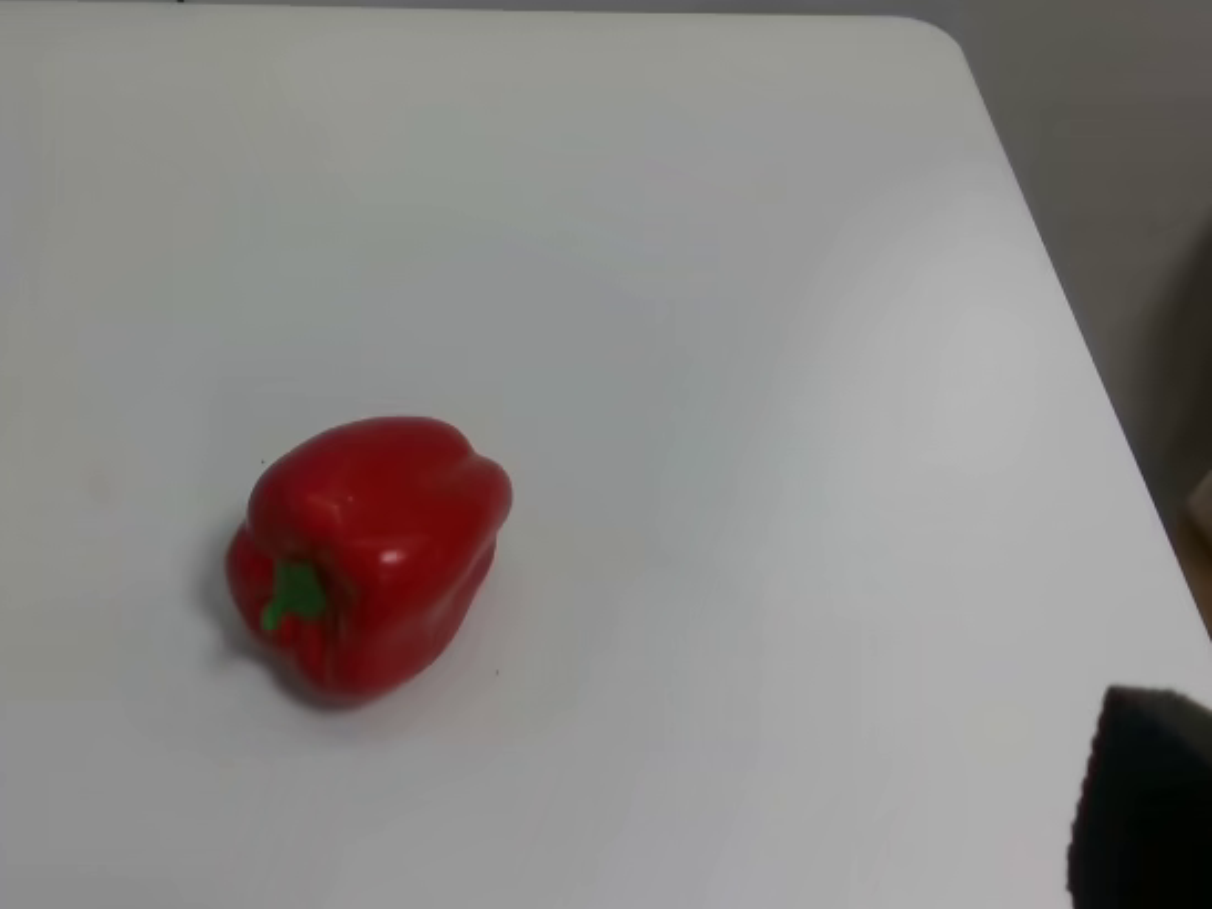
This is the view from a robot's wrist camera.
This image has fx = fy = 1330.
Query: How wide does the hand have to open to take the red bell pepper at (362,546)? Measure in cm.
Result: 7.3
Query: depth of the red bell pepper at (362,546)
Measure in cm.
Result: 37.3
